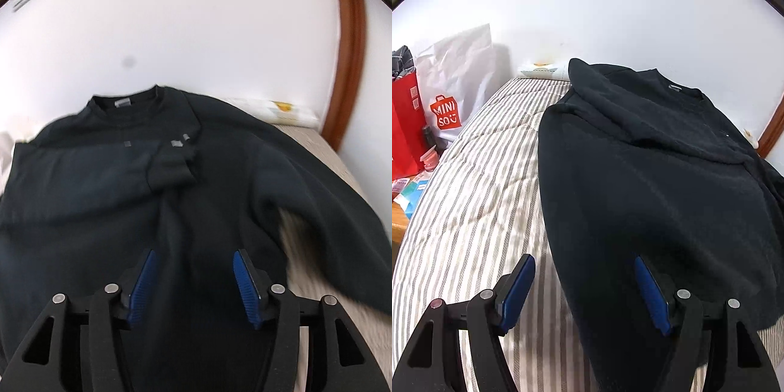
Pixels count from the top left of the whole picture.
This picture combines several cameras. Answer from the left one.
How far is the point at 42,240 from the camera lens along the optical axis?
0.620 feet

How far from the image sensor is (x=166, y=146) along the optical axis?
30.0cm

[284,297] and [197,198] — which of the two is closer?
[284,297]

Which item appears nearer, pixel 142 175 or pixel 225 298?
pixel 225 298

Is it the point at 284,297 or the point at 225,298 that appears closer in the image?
the point at 284,297

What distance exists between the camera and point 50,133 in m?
0.323

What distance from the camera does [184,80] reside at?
355mm

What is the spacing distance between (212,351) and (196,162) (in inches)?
9.33

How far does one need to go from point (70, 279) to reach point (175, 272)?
0.118 metres

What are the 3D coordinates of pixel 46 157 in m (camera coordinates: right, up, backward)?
(-0.308, 0.084, -0.287)

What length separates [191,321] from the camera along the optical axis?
132 millimetres

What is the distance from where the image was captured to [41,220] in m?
0.209

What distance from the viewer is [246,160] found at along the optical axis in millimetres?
260

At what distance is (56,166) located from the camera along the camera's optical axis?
26.7 centimetres

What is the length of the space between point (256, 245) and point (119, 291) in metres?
0.143

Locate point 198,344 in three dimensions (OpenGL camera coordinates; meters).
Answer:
(0.002, -0.122, -0.118)

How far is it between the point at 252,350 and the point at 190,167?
0.238 meters

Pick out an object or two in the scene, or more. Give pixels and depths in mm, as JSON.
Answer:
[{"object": "cuff", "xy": [173, 169], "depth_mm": 261}, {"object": "white packet", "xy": [278, 112], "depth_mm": 346}, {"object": "sweatshirt", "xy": [106, 205], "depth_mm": 226}]
